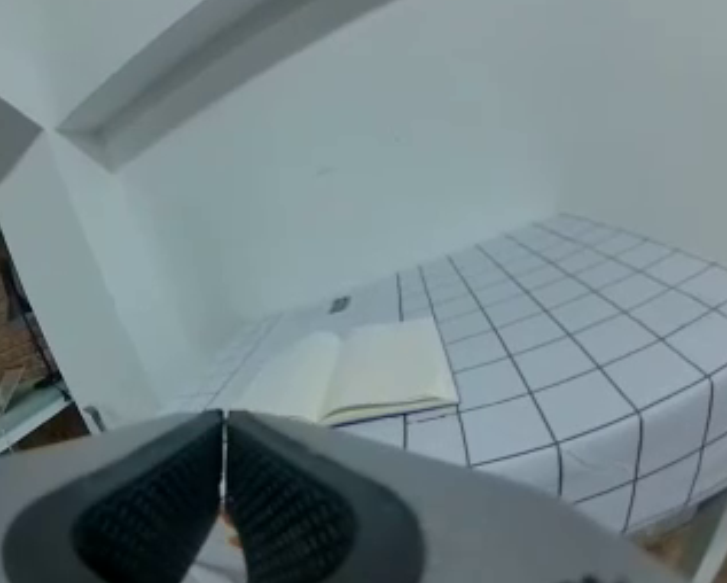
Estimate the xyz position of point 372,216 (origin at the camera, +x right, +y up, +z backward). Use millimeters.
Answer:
(25, 167, -799)

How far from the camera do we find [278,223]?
813mm

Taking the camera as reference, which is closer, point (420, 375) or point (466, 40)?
point (420, 375)

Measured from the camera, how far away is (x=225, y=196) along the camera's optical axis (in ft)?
2.605

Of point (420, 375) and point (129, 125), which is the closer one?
point (420, 375)

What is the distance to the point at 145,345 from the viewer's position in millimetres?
779

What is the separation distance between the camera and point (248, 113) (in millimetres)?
724

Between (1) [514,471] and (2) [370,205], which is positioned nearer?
(1) [514,471]

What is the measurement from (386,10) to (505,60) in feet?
0.911

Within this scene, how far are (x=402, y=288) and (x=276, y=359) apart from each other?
0.295 m

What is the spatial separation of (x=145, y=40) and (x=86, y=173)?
1.343 feet

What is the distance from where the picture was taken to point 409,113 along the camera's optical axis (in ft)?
2.363

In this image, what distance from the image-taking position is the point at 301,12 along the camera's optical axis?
642 mm

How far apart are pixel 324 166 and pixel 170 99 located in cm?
45.1

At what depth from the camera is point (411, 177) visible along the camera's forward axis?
0.767 meters

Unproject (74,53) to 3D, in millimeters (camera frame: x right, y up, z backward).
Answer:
(-670, 593, -522)

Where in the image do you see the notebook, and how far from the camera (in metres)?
[374,368], 0.444 metres

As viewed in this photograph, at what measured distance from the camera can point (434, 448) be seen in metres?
0.307
